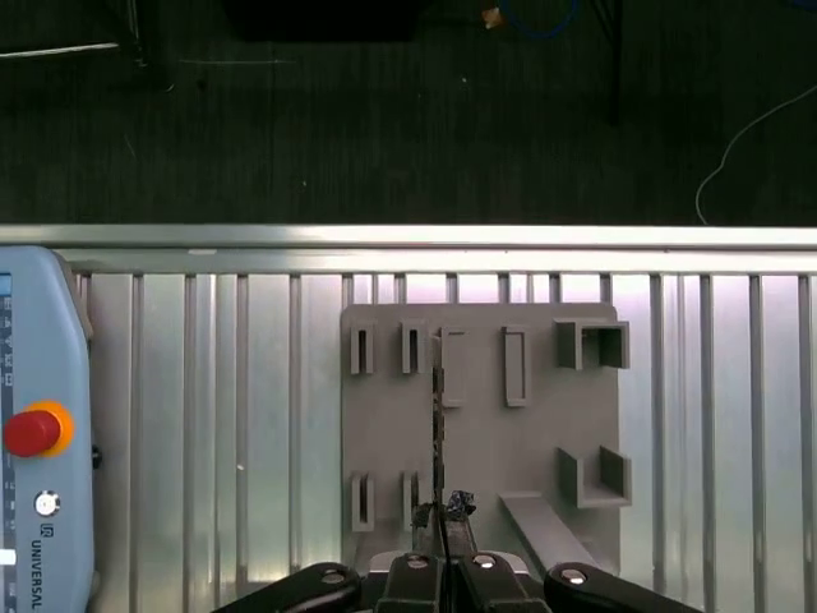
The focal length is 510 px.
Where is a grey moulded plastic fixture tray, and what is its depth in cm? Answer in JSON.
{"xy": [531, 369], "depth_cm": 37.9}
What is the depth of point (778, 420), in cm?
39.0
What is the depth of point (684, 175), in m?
1.241
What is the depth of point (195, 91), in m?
1.194
